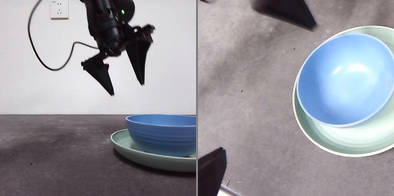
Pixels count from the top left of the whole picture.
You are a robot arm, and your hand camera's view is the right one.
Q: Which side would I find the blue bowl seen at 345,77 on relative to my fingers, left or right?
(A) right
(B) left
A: (A)
